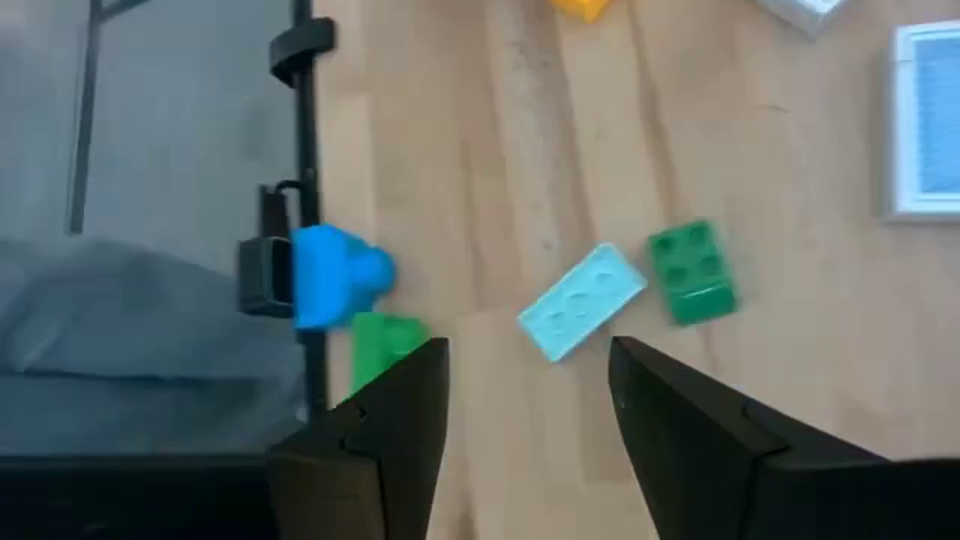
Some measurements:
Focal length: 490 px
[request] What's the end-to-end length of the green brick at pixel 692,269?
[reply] About 49 mm, I think.
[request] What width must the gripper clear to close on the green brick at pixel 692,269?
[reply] Something like 32 mm.
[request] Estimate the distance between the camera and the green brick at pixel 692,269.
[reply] Estimated at 237 mm.
